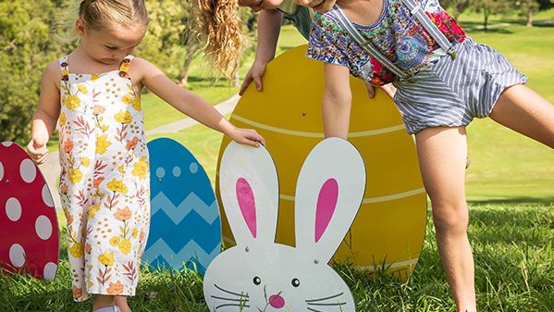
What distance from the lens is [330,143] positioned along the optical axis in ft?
9.68

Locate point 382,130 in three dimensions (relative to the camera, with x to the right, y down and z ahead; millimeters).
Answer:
(490, -122, 3669)

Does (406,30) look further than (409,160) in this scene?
No

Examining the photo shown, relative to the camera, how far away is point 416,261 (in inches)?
142

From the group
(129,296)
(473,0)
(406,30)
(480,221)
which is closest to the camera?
(406,30)

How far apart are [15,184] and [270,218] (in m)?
1.65

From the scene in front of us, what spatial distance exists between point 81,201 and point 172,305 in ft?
1.91

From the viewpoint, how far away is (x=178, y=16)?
3690 cm

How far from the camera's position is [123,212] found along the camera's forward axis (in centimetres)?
313

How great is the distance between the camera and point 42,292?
3.56m

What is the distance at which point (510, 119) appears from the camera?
2850 mm

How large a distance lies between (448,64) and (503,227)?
233cm

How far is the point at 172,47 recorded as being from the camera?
36.7 m

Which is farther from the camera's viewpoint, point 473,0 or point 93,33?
point 473,0

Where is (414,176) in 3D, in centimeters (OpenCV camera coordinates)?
(64, 9, 369)

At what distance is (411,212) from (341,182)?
84cm

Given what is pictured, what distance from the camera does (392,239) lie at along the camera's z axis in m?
3.61

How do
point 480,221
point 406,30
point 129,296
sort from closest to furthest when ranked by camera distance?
point 406,30 → point 129,296 → point 480,221

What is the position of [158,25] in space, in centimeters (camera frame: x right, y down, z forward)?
(-547, -602, 3561)

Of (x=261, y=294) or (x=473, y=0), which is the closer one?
(x=261, y=294)

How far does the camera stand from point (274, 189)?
3.11 meters

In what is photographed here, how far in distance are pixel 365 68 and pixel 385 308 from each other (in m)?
0.93

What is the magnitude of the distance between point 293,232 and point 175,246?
2.01ft
